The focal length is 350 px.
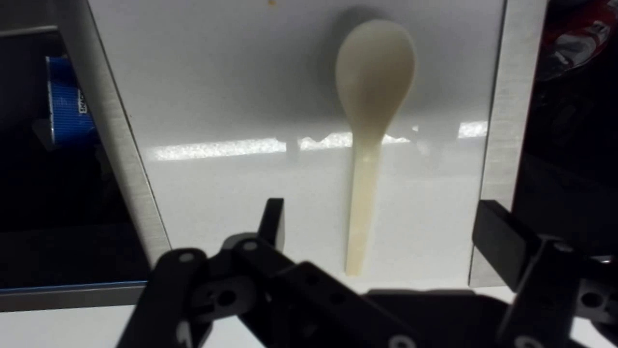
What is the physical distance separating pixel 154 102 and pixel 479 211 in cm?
16.2

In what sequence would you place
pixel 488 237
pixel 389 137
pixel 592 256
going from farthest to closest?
pixel 592 256, pixel 389 137, pixel 488 237

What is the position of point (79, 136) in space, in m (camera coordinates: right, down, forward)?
(-0.268, -0.045, 0.409)

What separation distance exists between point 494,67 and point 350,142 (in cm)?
7.4

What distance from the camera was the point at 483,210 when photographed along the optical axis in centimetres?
15.4

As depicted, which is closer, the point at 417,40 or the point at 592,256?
the point at 417,40

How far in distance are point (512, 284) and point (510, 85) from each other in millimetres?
90

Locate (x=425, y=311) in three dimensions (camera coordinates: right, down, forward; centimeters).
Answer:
(2.8, 3.4, 8.9)

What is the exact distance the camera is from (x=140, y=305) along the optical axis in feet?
0.291

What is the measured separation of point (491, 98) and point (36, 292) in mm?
294

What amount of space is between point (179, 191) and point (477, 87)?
0.162 m

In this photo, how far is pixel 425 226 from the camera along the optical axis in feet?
0.658

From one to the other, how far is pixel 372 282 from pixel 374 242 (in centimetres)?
3.0

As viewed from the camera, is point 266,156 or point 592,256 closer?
point 266,156

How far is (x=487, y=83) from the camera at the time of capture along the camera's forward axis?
165 millimetres

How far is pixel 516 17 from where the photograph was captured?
0.152 m

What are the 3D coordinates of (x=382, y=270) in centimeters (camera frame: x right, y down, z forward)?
(4.3, 5.8, 21.6)

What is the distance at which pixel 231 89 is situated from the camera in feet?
0.562

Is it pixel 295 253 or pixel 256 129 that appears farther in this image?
pixel 295 253

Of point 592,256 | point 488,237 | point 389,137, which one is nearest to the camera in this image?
point 488,237

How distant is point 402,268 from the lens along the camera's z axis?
21.5 cm

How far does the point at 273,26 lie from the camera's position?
158 mm

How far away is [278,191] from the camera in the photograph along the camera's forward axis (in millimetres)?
195
